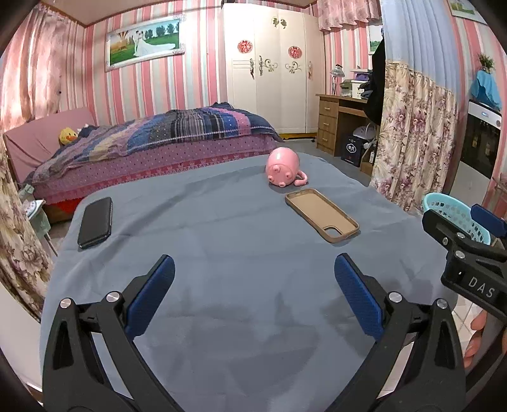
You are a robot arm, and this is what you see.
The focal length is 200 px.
Give your best guess for how wide the pink pig mug at [283, 168] is. A rough figure will do.
about 0.08 meters
Which one is farther, camera-wise: the pink pig mug at [283, 168] or the tan phone case at [321, 214]?
the pink pig mug
For the log: distance between the tan phone case at [321, 214] and the black phone at [95, 222]? A rough figure will do.
about 0.45 meters
